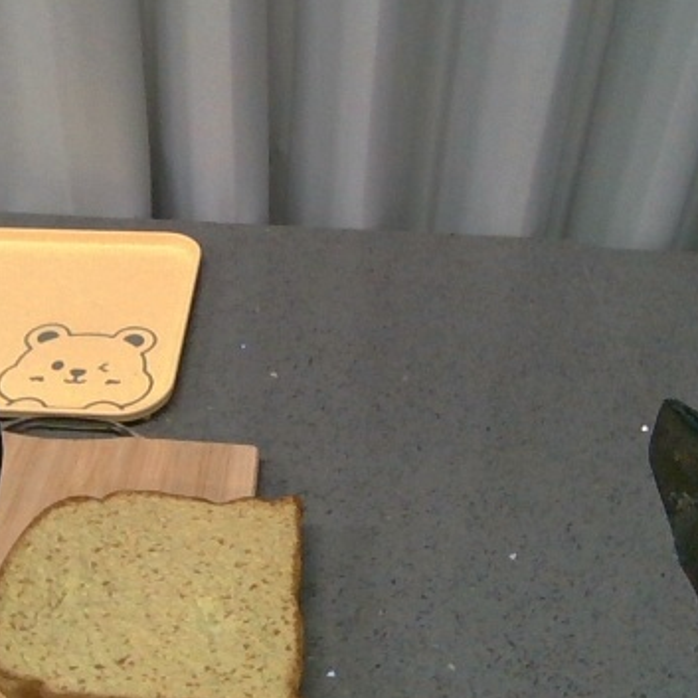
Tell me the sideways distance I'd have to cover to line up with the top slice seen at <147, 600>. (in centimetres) 5.5 centimetres to the left
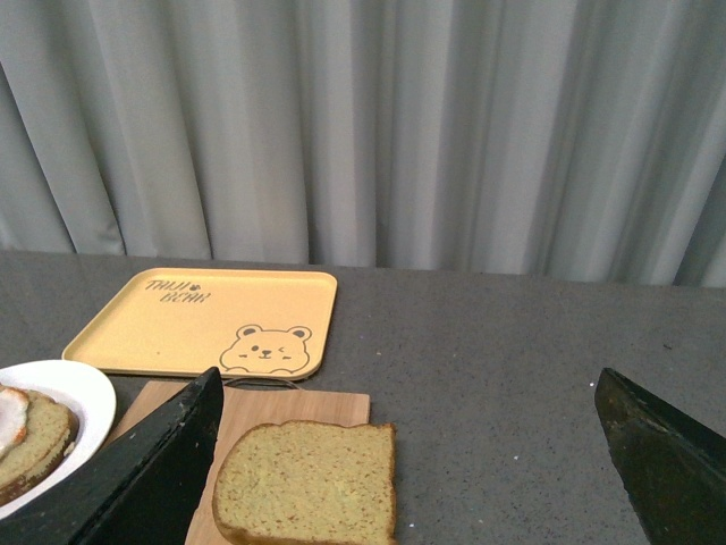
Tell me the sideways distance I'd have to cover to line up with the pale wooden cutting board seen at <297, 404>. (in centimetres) 7.6 centimetres to the left
